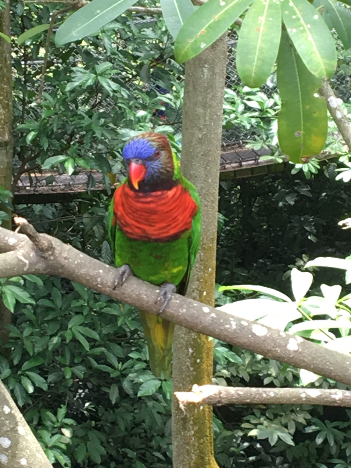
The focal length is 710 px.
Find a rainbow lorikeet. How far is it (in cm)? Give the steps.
Pixel: (156, 232)
Edge pixels: (150, 131), (165, 377)
Apparent size = √((165 - 150)² + (377 - 131)²) = 246 px
Real size ≈ 25.5 cm
Depth = focal length · real size / apparent size = 710 · 25.5 / 246 = 73.6 cm
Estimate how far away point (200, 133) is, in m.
0.80
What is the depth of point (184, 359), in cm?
82.9
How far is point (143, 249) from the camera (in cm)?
74.8
